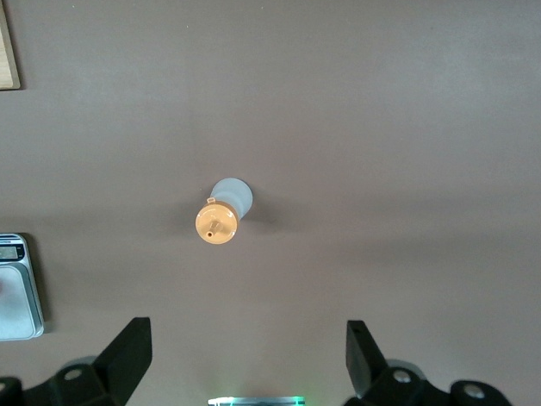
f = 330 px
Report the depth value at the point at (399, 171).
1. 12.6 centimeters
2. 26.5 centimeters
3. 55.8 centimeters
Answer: 3. 55.8 centimeters
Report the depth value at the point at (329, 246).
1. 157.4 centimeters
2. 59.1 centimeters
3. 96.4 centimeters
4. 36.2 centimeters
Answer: 2. 59.1 centimeters
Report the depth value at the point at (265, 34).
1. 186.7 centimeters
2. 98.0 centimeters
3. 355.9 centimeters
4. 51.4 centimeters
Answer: 4. 51.4 centimeters
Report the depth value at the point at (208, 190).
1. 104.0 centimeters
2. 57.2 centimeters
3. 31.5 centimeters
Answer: 2. 57.2 centimeters
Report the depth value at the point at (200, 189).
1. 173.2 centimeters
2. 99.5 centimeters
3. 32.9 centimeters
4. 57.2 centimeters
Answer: 4. 57.2 centimeters
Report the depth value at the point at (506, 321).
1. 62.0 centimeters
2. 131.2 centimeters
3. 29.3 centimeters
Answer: 1. 62.0 centimeters
